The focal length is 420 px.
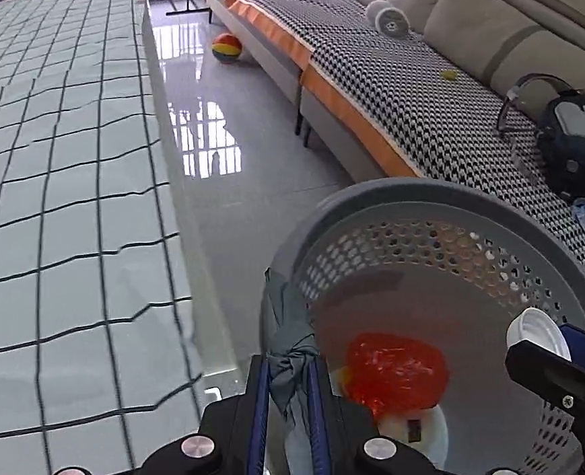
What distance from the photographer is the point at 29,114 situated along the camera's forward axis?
0.311 metres

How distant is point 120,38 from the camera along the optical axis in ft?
1.467

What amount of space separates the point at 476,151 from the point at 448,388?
2.096 ft

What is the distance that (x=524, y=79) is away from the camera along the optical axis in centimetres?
92.2

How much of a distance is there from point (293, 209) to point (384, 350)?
99.3 cm

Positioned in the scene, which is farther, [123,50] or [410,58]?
[410,58]

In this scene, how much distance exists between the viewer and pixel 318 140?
5.314ft

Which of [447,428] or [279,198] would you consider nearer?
[447,428]

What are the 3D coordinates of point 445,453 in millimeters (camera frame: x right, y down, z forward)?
(170, 234, 385)

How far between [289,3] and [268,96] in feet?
1.549

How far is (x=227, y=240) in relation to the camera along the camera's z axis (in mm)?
1230

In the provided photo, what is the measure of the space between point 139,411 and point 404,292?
0.997 ft

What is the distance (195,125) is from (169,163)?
1.493m

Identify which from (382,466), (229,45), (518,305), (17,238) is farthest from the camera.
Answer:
(229,45)

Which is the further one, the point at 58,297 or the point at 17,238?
the point at 17,238

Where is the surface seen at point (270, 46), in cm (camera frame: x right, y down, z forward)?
(-8.6, -79.2, 157.4)

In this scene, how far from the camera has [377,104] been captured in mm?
1001

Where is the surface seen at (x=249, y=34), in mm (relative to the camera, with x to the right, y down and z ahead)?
(-204, -984, 1819)

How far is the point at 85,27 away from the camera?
1.589ft

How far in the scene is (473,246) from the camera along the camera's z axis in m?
0.350

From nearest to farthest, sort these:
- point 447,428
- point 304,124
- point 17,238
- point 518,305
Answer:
point 17,238, point 518,305, point 447,428, point 304,124

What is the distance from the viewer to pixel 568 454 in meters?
0.196

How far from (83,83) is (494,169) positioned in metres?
0.807
